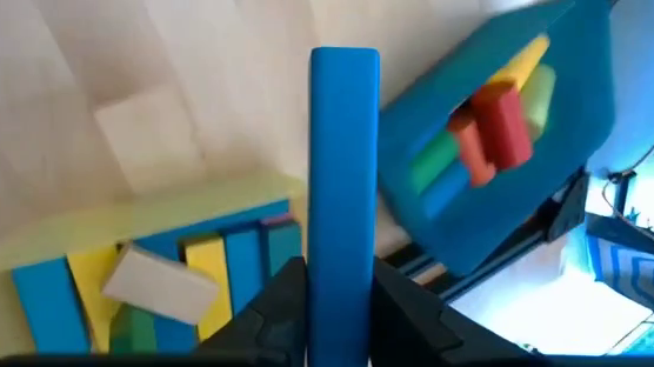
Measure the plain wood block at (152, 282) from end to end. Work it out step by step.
True span ≈ 6.0 cm
Edges: (116, 269), (209, 304)
Span in the image = √((209 − 116)² + (304 − 269)²) = 99 px
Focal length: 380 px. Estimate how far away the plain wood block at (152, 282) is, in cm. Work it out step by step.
Distance = focal length × true span / span in the image = 380 × 6.0 / 99 = 23.0 cm
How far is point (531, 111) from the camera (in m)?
0.29
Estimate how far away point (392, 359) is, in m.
0.08
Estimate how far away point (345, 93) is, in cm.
8.5
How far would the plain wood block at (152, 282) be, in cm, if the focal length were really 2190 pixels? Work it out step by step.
Distance = focal length × true span / span in the image = 2190 × 6.0 / 99 = 132.7 cm
